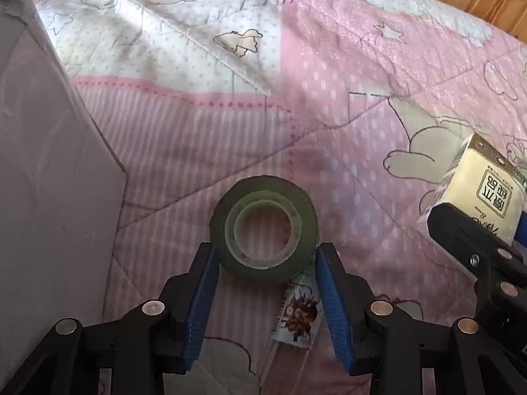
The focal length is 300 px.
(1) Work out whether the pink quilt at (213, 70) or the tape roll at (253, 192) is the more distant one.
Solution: The pink quilt is farther.
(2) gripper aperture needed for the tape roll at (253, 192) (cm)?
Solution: Approximately 4.5cm.
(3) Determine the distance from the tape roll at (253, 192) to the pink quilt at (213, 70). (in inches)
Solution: 3.4in or so.
